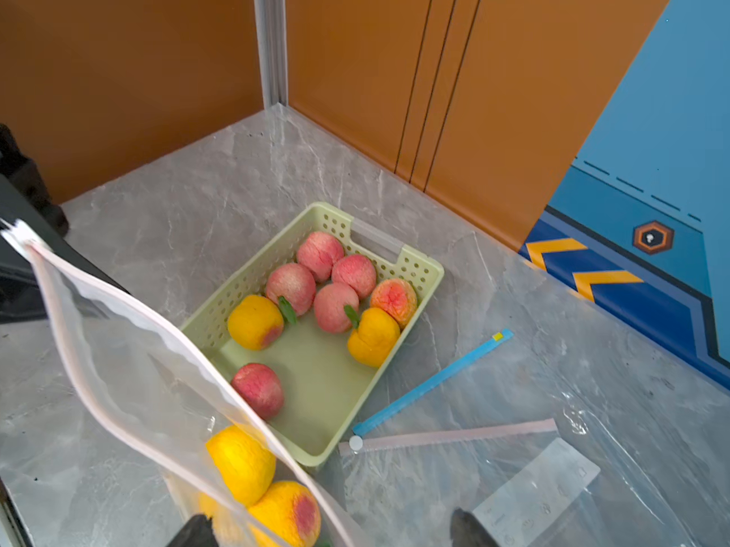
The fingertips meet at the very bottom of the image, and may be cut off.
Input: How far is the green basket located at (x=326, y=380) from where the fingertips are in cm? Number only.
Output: 38.7
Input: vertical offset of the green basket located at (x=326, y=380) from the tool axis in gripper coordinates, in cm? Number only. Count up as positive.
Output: -19.3
